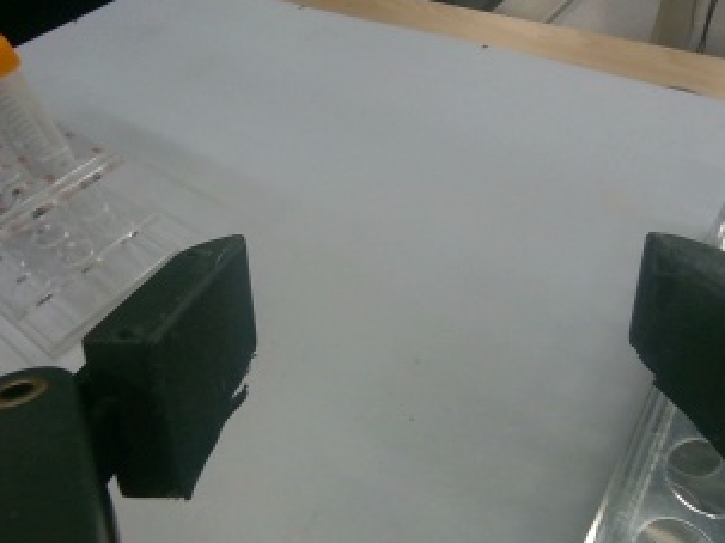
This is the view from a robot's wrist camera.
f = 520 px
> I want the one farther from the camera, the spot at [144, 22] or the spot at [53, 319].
spot at [144, 22]
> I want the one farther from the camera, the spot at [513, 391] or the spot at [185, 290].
spot at [513, 391]
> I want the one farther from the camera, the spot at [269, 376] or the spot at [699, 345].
spot at [269, 376]
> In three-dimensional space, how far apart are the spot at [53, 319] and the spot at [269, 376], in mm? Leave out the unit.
125
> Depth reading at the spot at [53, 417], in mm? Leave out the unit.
64
